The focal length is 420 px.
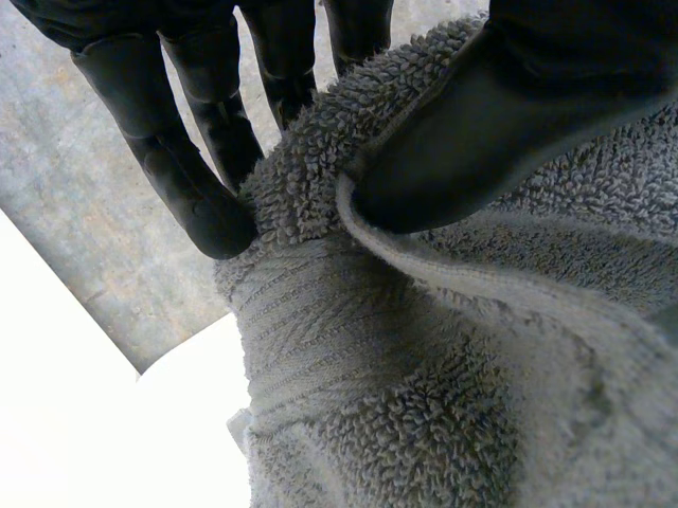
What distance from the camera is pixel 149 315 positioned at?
0.652 meters

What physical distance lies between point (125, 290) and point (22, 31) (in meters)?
0.373

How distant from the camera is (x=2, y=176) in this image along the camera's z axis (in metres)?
0.572

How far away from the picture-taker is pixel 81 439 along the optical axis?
0.458 metres

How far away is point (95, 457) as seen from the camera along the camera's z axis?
0.460 m

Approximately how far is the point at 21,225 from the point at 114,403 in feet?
0.946

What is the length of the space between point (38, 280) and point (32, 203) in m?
0.118

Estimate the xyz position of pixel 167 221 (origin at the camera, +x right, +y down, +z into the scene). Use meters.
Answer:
(-0.262, -0.054, 0.630)

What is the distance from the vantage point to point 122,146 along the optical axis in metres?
0.598

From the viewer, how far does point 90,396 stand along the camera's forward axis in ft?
1.694

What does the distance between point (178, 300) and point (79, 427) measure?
23.0 cm

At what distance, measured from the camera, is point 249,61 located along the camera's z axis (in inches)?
23.77

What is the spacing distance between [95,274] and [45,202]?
12.2 centimetres

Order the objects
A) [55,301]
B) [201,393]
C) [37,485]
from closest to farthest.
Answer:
[37,485]
[201,393]
[55,301]

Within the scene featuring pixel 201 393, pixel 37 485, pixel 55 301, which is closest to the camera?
pixel 37 485

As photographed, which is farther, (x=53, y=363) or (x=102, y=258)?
(x=102, y=258)

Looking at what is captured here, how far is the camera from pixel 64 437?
17.28 inches

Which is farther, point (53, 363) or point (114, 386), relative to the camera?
point (114, 386)

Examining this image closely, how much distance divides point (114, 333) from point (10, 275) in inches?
6.94

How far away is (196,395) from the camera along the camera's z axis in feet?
1.555

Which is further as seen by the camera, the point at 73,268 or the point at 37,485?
the point at 73,268

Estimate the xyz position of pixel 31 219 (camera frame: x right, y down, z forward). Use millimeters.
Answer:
(-443, -54, 590)

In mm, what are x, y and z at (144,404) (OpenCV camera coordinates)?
(-249, 188, 526)
